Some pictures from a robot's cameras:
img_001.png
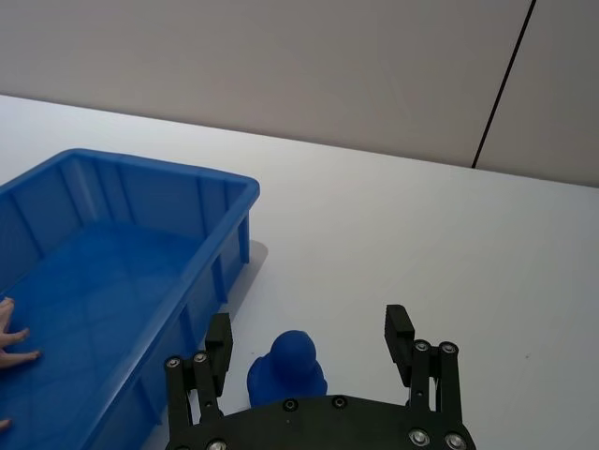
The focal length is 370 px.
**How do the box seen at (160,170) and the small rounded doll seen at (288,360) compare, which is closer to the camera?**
small rounded doll

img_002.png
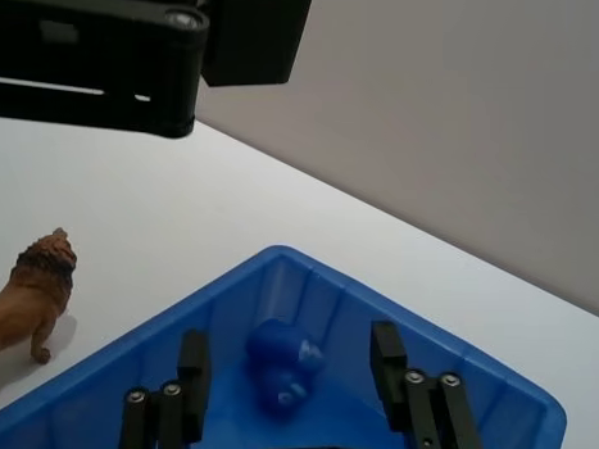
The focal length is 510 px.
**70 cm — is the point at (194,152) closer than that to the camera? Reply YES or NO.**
YES

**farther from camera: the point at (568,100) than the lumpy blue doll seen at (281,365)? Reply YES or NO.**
YES

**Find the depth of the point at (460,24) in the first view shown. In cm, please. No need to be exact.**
40

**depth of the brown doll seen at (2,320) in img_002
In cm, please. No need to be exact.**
25

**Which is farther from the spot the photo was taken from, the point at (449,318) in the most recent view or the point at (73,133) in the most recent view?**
point at (73,133) in the most recent view

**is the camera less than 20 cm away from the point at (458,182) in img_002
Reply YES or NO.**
NO

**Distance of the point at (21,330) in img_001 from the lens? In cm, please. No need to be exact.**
25

